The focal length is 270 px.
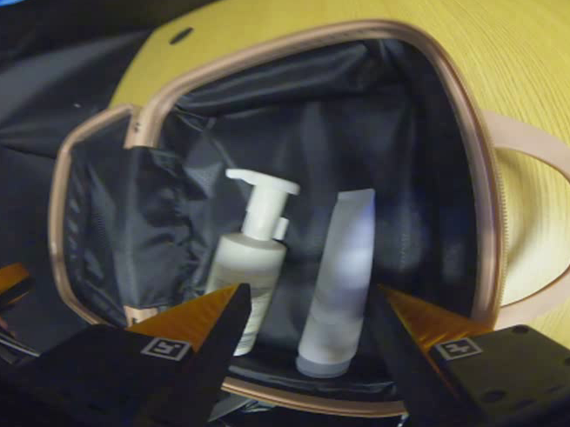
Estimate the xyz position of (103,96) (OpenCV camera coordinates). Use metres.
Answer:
(-0.429, -0.300, 0.422)

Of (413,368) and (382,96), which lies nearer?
(413,368)

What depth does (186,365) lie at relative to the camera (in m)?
0.069

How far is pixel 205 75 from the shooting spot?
189 mm

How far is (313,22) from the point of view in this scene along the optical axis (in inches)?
10.21

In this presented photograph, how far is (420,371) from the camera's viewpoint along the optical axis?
0.215ft

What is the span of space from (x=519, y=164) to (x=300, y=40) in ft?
0.729

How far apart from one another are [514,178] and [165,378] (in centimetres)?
27.6

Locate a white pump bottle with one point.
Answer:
(251, 268)

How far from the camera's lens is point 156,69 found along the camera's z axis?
0.395 m

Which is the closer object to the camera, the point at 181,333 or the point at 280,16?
the point at 181,333

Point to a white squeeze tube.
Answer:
(342, 281)

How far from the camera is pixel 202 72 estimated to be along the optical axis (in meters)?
0.186

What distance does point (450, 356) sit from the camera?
2.43 inches

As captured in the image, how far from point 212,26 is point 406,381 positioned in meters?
0.578

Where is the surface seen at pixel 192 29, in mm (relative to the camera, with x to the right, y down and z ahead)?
(-195, -414, 363)

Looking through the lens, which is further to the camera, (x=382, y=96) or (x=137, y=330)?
(x=382, y=96)

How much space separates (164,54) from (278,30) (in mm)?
262

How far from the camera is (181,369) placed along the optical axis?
65 mm
